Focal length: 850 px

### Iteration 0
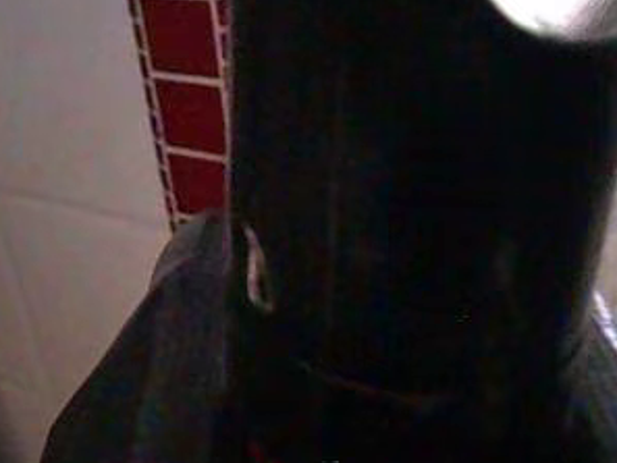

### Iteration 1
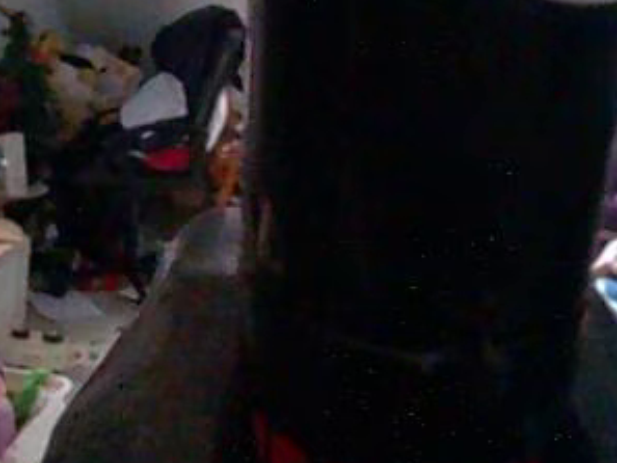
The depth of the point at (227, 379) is 64 mm.
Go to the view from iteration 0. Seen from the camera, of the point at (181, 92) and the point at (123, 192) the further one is the point at (123, 192).
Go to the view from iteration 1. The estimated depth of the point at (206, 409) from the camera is 62 mm.
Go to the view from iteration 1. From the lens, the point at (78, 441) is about 62 mm away.
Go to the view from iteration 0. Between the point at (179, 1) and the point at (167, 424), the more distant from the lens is the point at (179, 1).
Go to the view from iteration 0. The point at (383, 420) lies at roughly 57 mm from the camera.
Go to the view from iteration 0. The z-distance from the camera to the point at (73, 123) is 541 mm.
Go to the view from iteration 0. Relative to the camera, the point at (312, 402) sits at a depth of 59 mm.
